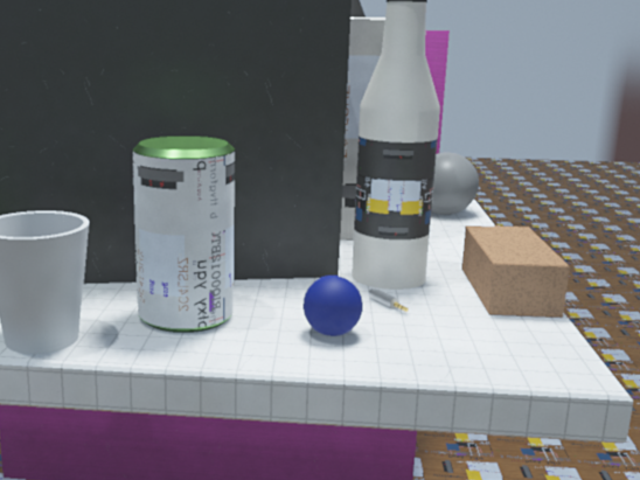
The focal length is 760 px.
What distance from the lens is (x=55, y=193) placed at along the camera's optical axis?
1.833ft

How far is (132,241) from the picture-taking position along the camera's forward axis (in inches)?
22.86

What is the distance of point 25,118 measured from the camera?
21.24 inches

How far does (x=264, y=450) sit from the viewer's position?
1.448m

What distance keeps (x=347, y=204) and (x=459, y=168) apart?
151mm

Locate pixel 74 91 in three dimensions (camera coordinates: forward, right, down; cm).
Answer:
(54.1, -17.8, -10.8)

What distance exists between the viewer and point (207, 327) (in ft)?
1.646

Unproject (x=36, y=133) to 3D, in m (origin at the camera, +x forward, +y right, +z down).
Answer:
(0.544, -0.207, -0.078)

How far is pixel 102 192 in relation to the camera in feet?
1.856

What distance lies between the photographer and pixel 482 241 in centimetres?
60.0

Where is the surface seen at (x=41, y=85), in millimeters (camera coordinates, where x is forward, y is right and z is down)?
(536, -201, -111)

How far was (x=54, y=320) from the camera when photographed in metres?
0.455

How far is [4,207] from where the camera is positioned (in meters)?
0.554
